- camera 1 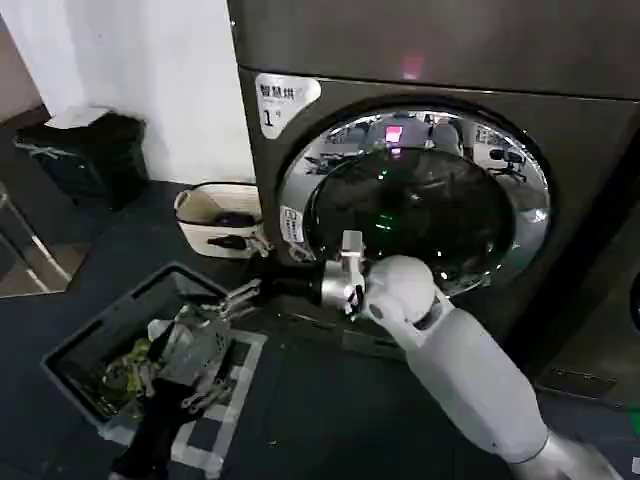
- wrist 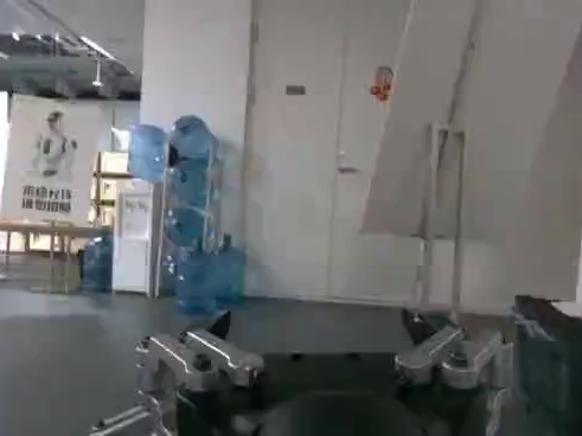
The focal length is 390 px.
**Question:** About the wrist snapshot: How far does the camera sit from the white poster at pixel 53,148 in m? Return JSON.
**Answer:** {"result_m": 2.45}

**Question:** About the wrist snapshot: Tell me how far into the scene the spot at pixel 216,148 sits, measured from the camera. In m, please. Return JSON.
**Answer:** {"result_m": 3.18}

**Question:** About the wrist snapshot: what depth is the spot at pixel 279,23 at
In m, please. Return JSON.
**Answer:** {"result_m": 3.25}

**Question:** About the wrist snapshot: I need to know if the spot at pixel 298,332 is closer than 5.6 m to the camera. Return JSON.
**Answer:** {"result": true}

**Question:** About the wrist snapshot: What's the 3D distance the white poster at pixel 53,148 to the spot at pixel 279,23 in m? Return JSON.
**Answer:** {"result_m": 1.97}

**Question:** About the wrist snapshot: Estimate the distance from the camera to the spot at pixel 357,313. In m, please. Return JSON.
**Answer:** {"result_m": 2.93}

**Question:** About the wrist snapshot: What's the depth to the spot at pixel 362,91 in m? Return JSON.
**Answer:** {"result_m": 3.19}

